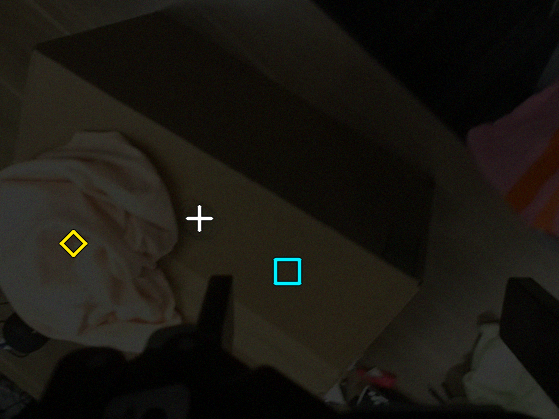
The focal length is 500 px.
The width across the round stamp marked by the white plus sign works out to 1.7 in.
